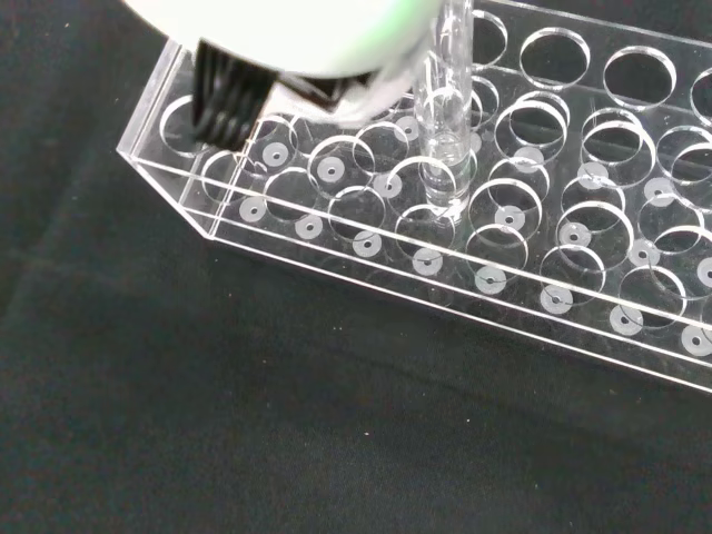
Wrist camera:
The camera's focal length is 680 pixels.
(1) Checking: how far is the test tube located at (447, 134) from my camera right now? (Unit: cm)
Solution: 20.0 cm
(2) What distance is there between the test tube located at (447, 134) and point (661, 442)? (Unit: cm)
Solution: 12.5 cm
(3) From where this photo was taken, how far away is point (137, 270)? (Unit: cm)
Solution: 26.8 cm
(4) Has point (260, 456) got more than 41 cm of space between it and the camera? Reply YES or NO.
Solution: NO
(5) please estimate depth for point (661, 442)
(Unit: cm)
Solution: 22.7 cm
(6) At what distance from the camera does point (586, 50) appear? (Unit: cm)
Solution: 19.7 cm
(7) Point (156, 132) is how far from the camera? (Unit: cm)
Solution: 20.7 cm
